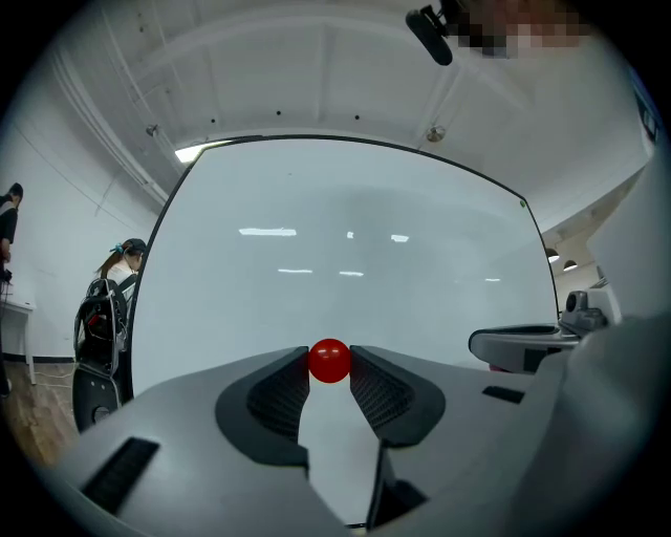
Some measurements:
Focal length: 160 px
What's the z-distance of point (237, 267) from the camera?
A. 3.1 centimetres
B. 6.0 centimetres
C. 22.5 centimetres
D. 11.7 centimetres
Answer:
C.
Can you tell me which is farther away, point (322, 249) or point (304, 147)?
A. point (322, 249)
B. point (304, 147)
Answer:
B.
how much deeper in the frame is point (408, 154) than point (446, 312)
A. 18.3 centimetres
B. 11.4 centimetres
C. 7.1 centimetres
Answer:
B.
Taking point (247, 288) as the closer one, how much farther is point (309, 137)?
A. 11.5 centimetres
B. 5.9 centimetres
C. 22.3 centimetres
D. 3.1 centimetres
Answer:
A.
